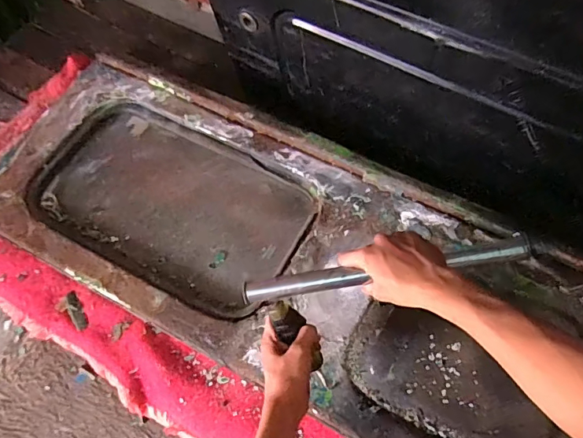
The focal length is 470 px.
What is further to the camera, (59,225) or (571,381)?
(59,225)

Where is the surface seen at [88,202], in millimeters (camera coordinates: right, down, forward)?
(-334, -24, 824)

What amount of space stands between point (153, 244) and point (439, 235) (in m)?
0.453

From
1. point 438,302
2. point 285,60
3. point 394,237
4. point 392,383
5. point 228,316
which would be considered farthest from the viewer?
point 285,60

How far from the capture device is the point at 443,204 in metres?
0.709

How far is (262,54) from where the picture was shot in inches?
31.16

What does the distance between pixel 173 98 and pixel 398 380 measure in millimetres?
610

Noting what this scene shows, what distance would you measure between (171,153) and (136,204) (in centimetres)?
10.7

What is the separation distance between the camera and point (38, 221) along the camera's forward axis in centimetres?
78.1

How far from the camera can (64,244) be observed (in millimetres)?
765

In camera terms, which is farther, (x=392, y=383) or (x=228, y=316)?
(x=228, y=316)

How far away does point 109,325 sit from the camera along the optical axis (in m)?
0.761

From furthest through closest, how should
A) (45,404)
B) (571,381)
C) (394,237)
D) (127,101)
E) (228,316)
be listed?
(45,404) > (127,101) > (228,316) > (394,237) > (571,381)

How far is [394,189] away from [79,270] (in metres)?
0.499

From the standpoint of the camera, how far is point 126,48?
105.6cm

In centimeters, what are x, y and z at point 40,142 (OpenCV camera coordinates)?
(-42.7, -12.8, 86.5)

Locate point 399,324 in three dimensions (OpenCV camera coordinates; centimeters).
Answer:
(15.5, 15.1, 64.4)

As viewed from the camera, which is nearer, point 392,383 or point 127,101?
point 392,383

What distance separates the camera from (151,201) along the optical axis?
0.820m

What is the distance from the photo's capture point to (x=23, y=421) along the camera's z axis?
136.0cm

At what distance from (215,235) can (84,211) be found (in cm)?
22.5

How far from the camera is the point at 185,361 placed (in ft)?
2.348

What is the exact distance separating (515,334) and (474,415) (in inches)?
9.74
